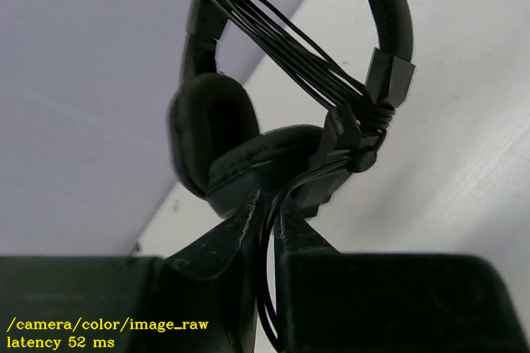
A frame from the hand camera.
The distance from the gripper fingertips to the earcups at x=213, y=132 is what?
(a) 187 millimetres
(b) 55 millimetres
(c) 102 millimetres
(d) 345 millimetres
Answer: (c)
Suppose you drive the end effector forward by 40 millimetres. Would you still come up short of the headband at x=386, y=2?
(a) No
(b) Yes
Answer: (b)
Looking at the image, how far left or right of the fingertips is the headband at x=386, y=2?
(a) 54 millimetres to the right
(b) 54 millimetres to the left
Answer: (a)
